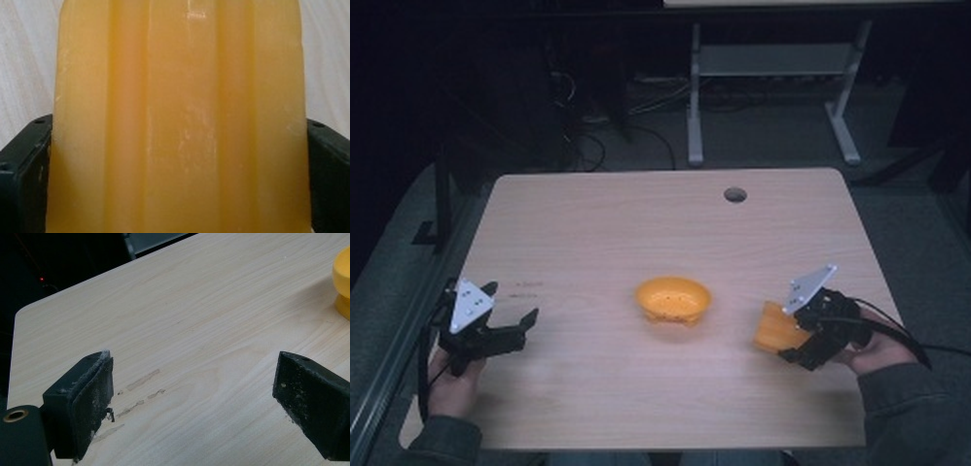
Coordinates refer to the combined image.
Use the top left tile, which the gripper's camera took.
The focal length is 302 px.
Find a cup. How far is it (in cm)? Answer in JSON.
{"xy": [180, 135], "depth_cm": 7.7}
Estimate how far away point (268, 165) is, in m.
0.08
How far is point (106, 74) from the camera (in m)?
0.08
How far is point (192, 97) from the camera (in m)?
0.08
